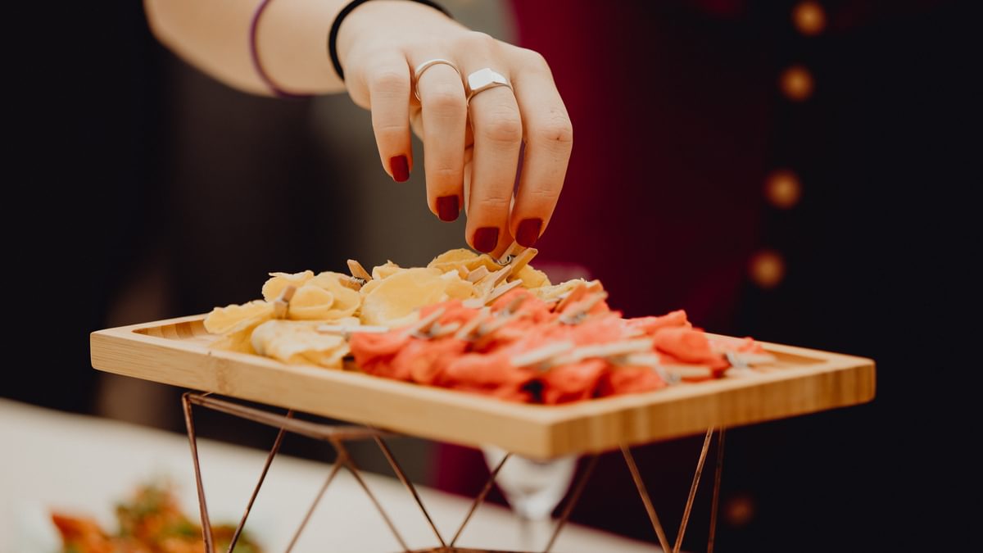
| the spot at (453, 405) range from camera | 57.3 cm |
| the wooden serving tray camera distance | 56.3 cm |
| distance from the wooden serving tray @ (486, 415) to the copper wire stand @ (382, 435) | 9.4 cm |
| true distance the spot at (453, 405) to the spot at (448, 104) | 20.5 cm |
